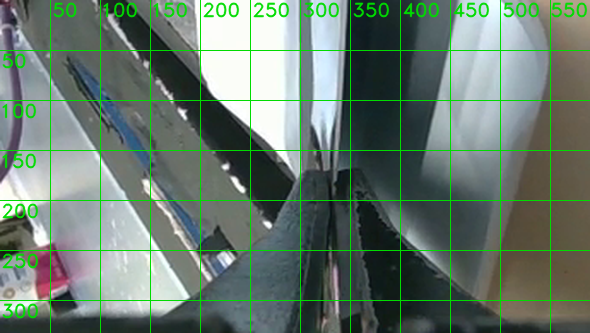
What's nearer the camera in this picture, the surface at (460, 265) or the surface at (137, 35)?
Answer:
Pretty sure it's the surface at (460, 265).
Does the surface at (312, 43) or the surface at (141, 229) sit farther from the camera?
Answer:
Probably the surface at (141, 229).
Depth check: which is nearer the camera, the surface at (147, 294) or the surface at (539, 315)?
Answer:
The surface at (539, 315).
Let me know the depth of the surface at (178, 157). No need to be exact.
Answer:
About 306 millimeters from the camera.
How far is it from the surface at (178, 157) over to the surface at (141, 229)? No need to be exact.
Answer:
Around 107 millimeters.
